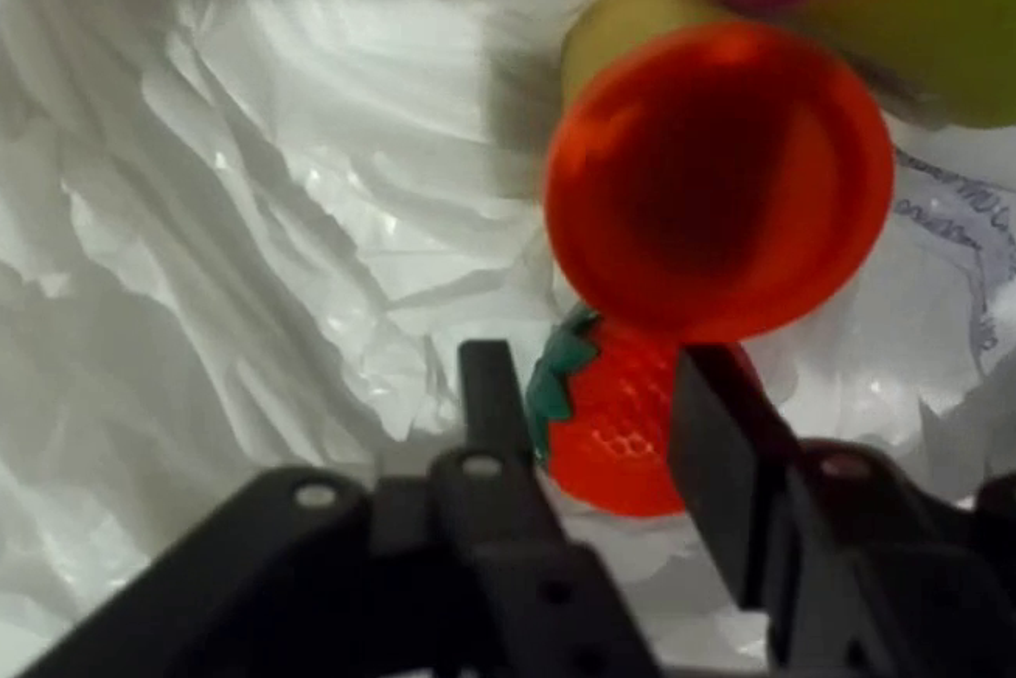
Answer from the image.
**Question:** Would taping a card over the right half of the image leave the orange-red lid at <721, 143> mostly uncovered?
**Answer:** no

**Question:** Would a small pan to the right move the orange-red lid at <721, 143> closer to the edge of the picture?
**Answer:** no

